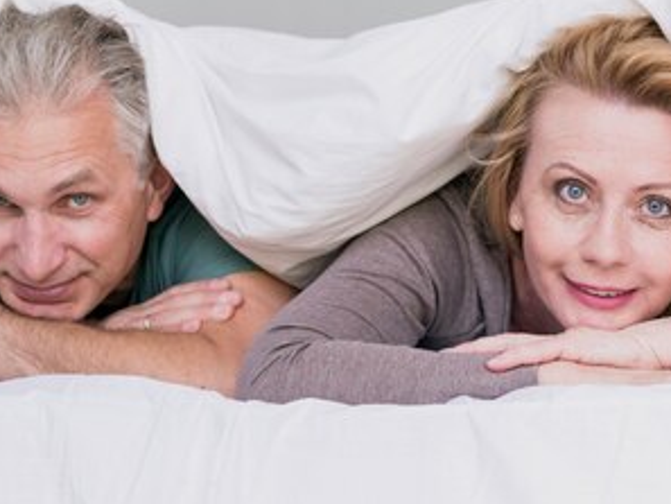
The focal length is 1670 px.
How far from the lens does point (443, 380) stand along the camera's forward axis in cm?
133

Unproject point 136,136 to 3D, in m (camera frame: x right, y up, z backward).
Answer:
(-0.21, 0.12, -1.79)

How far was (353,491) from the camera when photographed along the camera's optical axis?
114cm

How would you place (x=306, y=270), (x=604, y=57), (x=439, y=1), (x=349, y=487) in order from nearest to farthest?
1. (x=349, y=487)
2. (x=604, y=57)
3. (x=306, y=270)
4. (x=439, y=1)

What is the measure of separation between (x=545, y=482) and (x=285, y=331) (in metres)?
0.39

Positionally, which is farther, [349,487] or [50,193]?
[50,193]

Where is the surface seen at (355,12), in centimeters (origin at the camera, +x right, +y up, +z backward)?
(5, 62, -432)

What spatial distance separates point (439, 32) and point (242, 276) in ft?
1.21

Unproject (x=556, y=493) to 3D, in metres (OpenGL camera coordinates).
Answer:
(0.15, -0.16, -1.12)

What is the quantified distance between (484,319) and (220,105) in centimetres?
35

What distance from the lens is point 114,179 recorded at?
177 centimetres

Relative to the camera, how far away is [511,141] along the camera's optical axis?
1.60 metres

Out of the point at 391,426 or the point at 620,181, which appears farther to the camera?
the point at 620,181

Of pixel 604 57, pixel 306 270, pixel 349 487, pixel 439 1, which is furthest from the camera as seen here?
pixel 439 1

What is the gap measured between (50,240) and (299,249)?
0.90 feet

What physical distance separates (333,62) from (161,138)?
200mm

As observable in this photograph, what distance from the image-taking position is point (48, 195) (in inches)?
68.9

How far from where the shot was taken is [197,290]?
1776 mm

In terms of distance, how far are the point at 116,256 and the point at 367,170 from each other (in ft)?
1.25

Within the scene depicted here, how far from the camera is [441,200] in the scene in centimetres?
171

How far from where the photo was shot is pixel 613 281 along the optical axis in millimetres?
1556

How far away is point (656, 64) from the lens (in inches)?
58.4

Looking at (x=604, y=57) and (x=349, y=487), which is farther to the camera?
(x=604, y=57)
